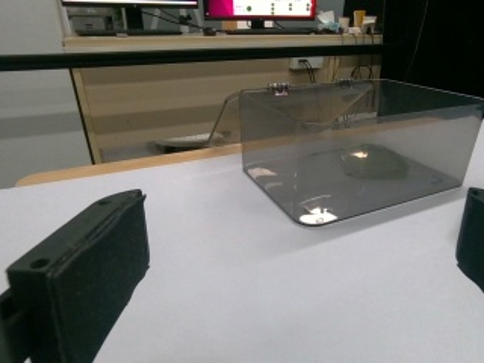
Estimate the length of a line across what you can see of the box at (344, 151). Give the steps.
Physical span ~ 25.8 cm
Endpoints: (242, 158), (474, 143)
Span in pixels = sqrt((474 - 242)**2 + (158 - 143)**2) = 232 px
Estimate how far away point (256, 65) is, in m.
1.487
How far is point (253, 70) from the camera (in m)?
1.490
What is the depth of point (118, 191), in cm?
37.0
